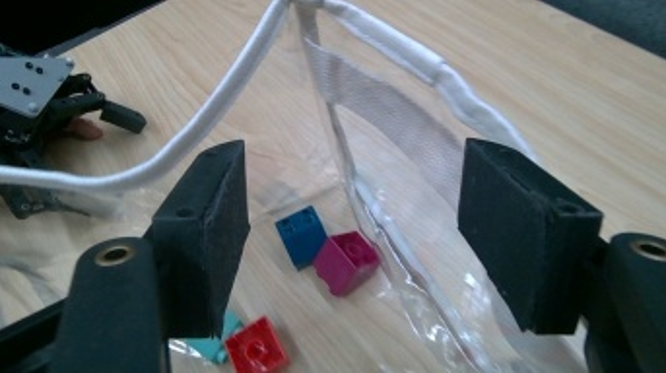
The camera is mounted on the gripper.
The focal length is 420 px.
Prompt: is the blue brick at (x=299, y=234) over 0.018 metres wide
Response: yep

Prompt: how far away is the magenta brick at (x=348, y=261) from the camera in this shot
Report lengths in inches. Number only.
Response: 11.3

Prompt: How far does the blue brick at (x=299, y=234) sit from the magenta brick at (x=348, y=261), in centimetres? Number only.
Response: 4.1

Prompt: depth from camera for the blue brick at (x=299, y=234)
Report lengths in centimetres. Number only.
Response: 30.5

